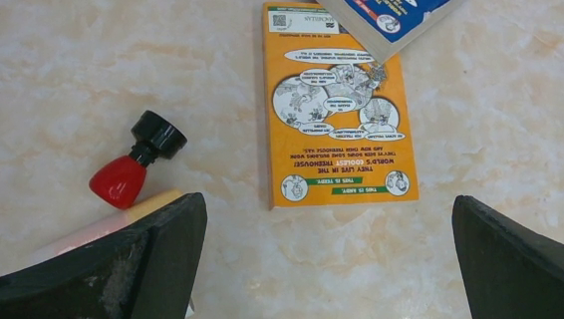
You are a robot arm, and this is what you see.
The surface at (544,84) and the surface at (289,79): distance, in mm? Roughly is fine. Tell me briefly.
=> Somewhere around 292mm.
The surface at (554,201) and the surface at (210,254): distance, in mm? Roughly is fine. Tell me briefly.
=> Somewhere around 342mm.
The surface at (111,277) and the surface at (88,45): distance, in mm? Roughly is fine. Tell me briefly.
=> Somewhere around 361mm.
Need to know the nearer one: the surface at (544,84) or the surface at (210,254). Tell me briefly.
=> The surface at (210,254).
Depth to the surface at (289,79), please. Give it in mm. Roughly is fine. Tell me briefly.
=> Estimated at 390mm.
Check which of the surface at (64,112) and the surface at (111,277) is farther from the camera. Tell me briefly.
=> The surface at (64,112) lies farther out.
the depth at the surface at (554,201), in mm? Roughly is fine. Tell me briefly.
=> 413mm from the camera.
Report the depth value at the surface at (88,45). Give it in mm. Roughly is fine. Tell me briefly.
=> 400mm or so.
